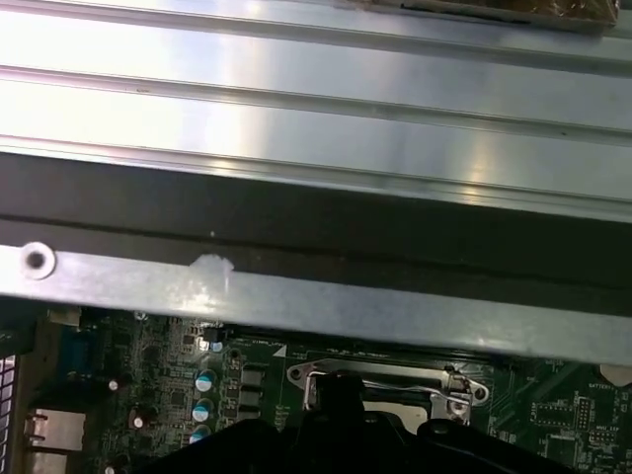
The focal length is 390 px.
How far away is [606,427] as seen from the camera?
201 millimetres

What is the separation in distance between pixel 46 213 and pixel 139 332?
0.555 feet

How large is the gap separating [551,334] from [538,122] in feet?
0.71

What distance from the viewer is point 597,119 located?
0.744 feet

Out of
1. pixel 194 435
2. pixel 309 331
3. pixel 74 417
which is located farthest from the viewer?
pixel 194 435

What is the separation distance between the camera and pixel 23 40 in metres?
0.21

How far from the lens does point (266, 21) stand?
21.9 cm

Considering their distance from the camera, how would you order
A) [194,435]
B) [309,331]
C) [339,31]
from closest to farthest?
[309,331] → [194,435] → [339,31]

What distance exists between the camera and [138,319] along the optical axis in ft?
0.66

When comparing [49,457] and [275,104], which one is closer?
[49,457]

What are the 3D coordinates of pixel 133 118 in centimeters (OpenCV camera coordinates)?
(-10.5, -7.1, 22.5)

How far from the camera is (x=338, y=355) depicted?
202 millimetres

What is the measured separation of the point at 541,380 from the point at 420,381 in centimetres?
6.4

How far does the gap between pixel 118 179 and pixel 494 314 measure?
0.05 meters

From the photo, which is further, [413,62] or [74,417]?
[413,62]

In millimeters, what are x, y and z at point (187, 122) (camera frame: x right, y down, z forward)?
(-75, -69, 227)

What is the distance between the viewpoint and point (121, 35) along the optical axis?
217 mm

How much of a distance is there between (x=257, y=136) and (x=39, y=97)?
12.2 cm

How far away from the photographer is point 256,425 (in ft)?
0.36

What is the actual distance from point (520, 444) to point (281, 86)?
0.23m

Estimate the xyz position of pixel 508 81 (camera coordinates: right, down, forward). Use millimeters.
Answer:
(112, -93, 225)

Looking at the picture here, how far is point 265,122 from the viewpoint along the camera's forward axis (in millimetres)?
228

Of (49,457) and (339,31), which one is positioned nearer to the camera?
(49,457)
